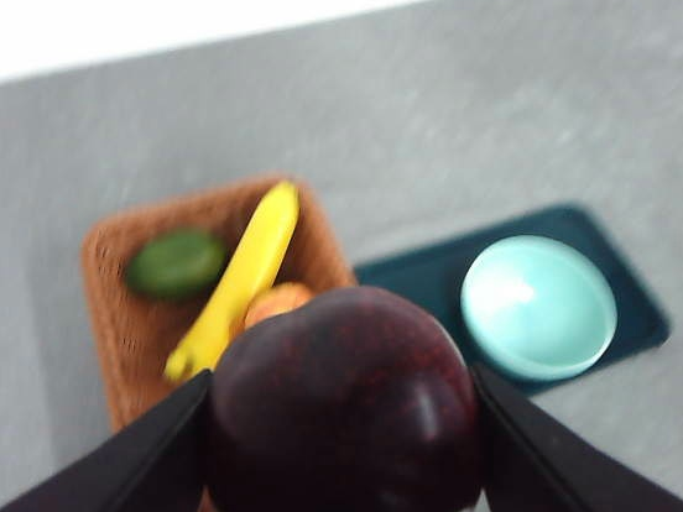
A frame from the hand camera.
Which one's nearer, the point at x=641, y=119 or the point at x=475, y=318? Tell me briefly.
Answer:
Closer: the point at x=475, y=318
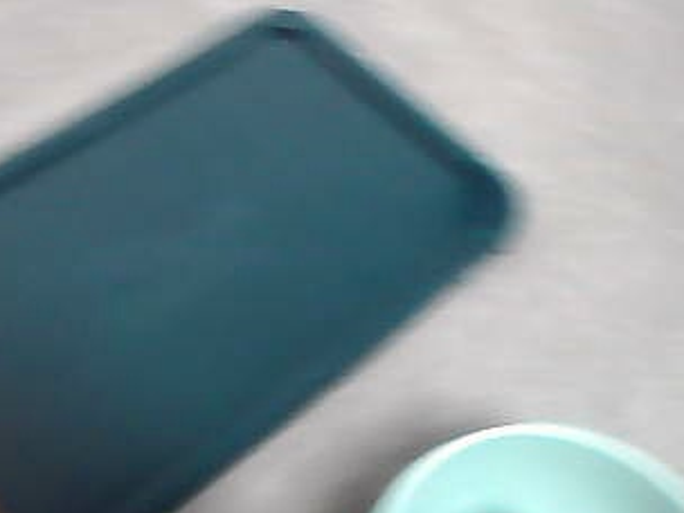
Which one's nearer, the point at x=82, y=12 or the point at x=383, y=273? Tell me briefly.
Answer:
Closer: the point at x=383, y=273
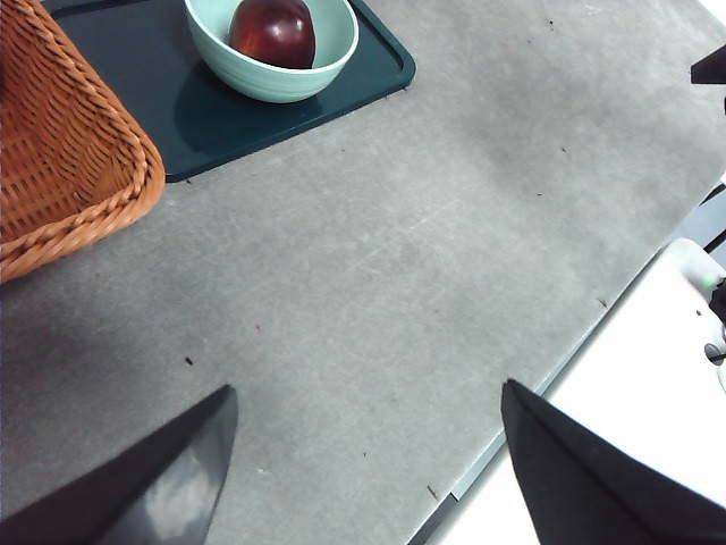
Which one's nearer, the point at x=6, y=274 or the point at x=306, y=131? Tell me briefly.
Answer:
Closer: the point at x=6, y=274
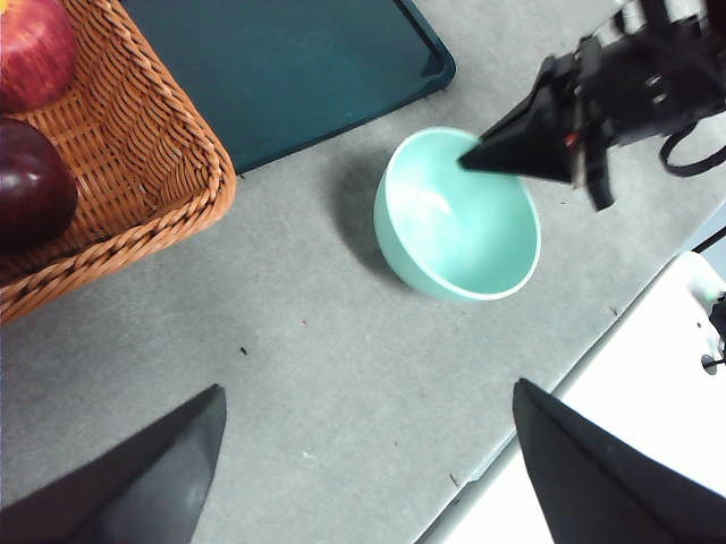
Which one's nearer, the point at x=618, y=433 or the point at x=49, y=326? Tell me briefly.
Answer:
Closer: the point at x=49, y=326
